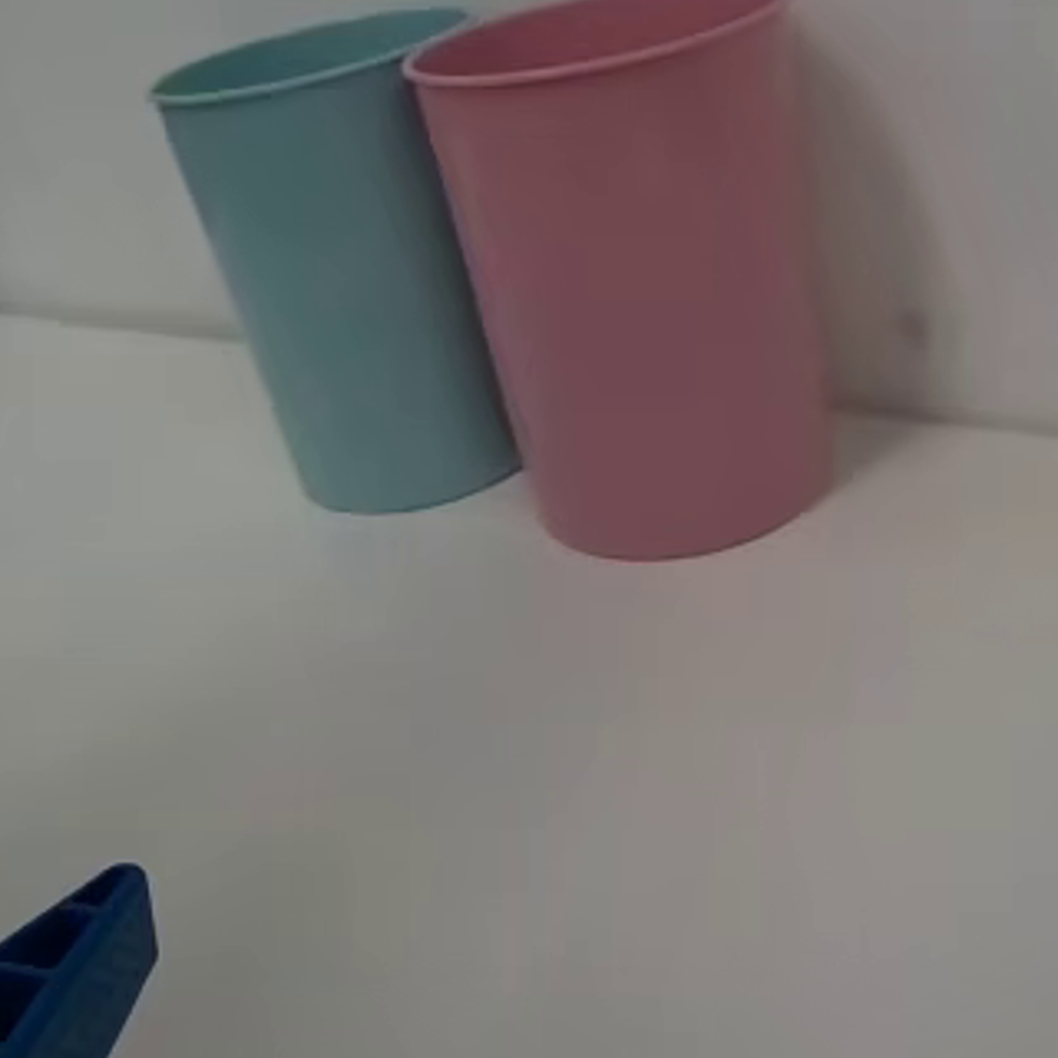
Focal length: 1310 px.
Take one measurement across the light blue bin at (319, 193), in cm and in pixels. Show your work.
Real size ≈ 26.3 cm
Edge pixels: (301, 30), (397, 510)
Apparent size = √((397 − 301)² + (510 − 30)²) = 490 px
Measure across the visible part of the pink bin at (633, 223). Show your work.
Real size ≈ 14.1 cm
Edge pixels: (481, 303), (807, 246)
Apparent size = √((807 − 481)² + (303 − 246)²) = 331 px
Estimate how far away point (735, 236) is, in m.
0.521
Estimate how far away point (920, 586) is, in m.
0.538
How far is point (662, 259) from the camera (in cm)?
51.7
